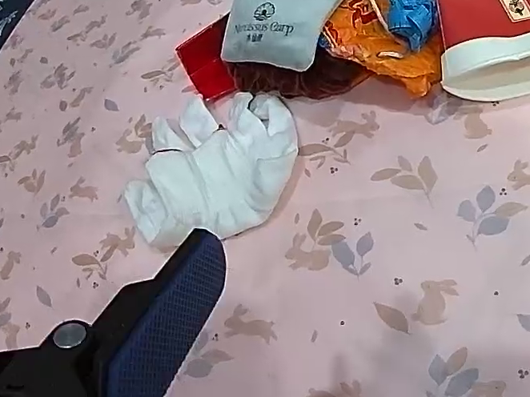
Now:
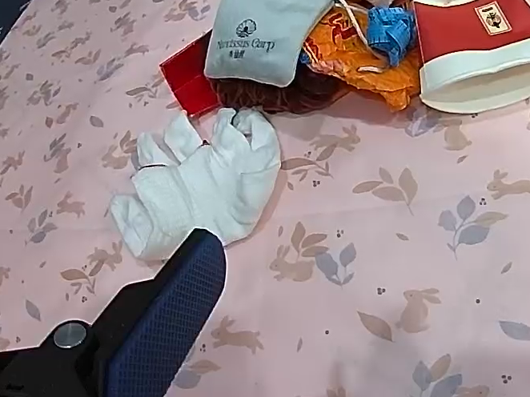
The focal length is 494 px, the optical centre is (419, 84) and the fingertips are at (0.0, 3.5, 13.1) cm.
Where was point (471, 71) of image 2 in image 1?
[494, 58]
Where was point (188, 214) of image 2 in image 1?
[203, 201]
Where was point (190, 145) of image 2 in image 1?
[205, 130]
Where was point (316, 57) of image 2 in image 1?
[336, 41]
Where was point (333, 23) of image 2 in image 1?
[353, 7]
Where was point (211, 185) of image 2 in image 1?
[226, 171]
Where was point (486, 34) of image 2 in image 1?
[508, 21]
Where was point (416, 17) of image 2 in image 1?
[438, 2]
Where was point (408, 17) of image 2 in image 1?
[430, 2]
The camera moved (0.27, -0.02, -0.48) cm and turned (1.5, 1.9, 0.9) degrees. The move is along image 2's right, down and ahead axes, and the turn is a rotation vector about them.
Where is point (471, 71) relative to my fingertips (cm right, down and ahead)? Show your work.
Same point in image 1: (494, 58)
Lens distortion: small
Corrected for the turn = (494, 58) rotated by (-1.5, -1.9, -0.9) degrees = (477, 70)
Parallax in x = 477 − 471 = 6 px, too small to triangulate
Depth ≈ 26.7 cm
Right of the camera = (x − centre x) × depth ÷ focal length = (471 − 419) × 26.7 ÷ 494 = 2.8 cm
Down from the camera = (y − centre y) × depth ÷ focal length = (71 − 84) × 26.7 ÷ 494 = -0.7 cm
From the fingertips = (right, down, depth) − fingertips = (2.8, -0.7, 26.7) − (0.0, 3.5, 13.1) = (2.8, -4.2, 13.6) cm
Between the fingers? no
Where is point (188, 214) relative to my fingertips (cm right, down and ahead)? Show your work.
Same point in image 1: (203, 201)
Lens distortion: too large to triangulate
Depth ≈ 23.9 cm
Right of the camera ≈ -12.5 cm
Down from the camera ≈ 7.0 cm
From the fingertips = (right, down, depth) − fingertips = (-12.5, 7.0, 23.9) − (0.0, 3.5, 13.1) = (-12.5, 3.5, 10.8) cm
Between the fingers? no
